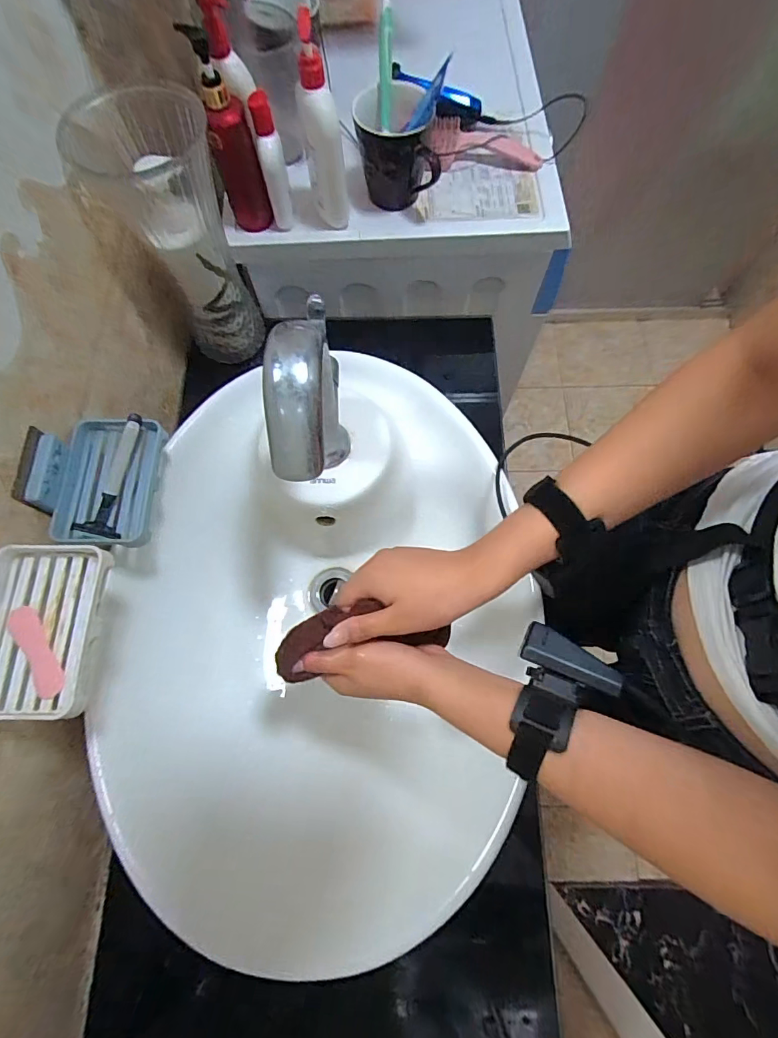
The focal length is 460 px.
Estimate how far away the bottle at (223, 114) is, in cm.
54.7
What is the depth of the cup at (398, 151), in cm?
59.9
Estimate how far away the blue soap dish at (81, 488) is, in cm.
43.2
